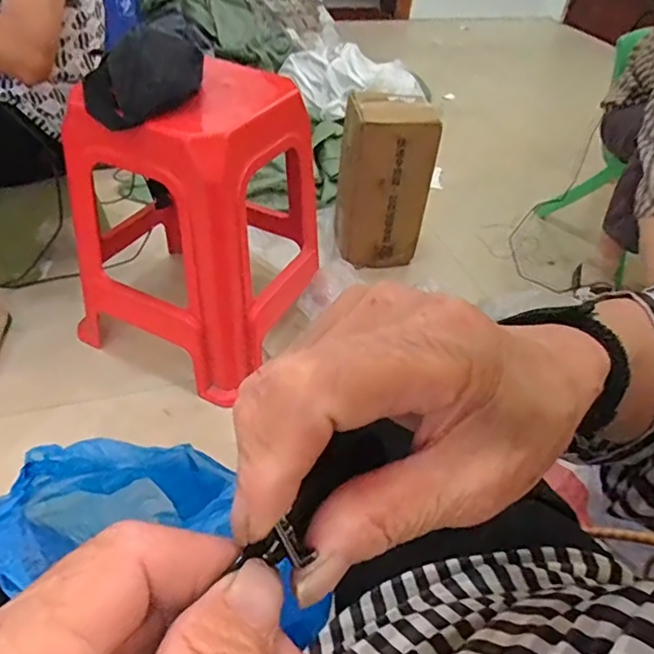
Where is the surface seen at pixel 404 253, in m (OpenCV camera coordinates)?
(0.191, -0.183, 1.385)

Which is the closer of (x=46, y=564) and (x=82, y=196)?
(x=46, y=564)

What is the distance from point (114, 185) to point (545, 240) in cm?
120.4

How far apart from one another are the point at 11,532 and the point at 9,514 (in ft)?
0.051

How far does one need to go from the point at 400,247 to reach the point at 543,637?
3.781 ft

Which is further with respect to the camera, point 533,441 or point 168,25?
point 168,25

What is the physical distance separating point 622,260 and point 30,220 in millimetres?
1251

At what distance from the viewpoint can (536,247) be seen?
4.870 feet

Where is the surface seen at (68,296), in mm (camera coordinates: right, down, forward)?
(-568, -66, 1232)

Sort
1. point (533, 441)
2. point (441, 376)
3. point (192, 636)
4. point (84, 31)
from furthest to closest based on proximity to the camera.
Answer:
1. point (84, 31)
2. point (533, 441)
3. point (441, 376)
4. point (192, 636)

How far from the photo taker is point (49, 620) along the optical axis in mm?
100

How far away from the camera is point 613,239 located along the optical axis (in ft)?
3.829

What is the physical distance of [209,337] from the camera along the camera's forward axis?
98.9cm

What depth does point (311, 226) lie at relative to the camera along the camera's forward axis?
109.0cm

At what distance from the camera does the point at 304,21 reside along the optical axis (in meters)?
2.547

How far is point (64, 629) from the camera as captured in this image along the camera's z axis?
10.0cm

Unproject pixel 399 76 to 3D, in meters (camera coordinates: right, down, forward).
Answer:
(0.240, -0.833, 1.863)

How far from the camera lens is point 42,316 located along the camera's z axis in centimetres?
119.1

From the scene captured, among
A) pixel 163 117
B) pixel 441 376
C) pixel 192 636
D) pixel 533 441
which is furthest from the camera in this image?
pixel 163 117

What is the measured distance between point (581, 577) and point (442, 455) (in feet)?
1.071

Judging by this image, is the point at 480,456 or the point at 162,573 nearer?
the point at 162,573

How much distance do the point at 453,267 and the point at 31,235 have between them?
3.236 feet

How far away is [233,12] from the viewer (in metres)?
2.072
